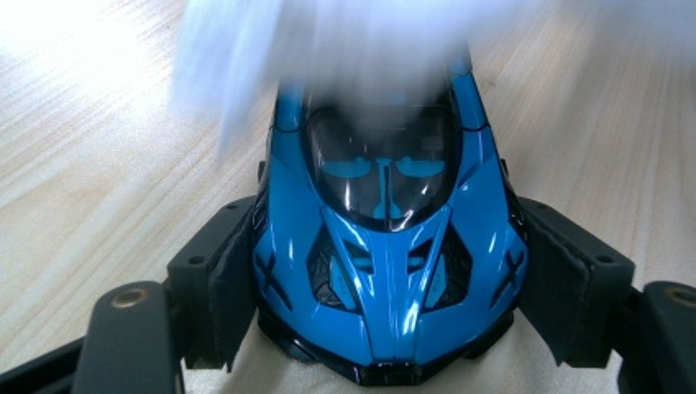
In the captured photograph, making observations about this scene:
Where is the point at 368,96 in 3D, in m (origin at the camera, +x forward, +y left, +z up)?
(0.094, -0.005, 0.027)

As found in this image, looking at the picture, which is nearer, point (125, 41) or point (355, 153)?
point (355, 153)

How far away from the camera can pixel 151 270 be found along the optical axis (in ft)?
0.343

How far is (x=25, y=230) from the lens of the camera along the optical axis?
0.111 meters

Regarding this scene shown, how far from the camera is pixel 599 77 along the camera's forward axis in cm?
14.9

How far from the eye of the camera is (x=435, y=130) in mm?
98

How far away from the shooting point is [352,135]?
0.323ft

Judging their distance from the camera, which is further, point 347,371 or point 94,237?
point 94,237

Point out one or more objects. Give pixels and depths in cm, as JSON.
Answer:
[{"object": "wipe", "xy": [370, 50], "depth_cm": 7.9}, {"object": "shiny blue toy car", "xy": [386, 222], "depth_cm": 8.7}]

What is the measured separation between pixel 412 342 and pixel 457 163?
0.047 m

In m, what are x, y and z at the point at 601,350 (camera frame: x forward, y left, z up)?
(0.063, -0.045, -0.027)

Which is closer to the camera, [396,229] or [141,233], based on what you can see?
[396,229]

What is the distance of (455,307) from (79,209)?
0.388ft

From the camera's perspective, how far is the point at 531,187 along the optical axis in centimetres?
12.0

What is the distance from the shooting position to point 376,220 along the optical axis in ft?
0.287

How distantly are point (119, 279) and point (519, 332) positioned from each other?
4.50 inches

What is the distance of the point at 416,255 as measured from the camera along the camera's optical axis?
84mm

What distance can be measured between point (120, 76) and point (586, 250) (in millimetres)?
170
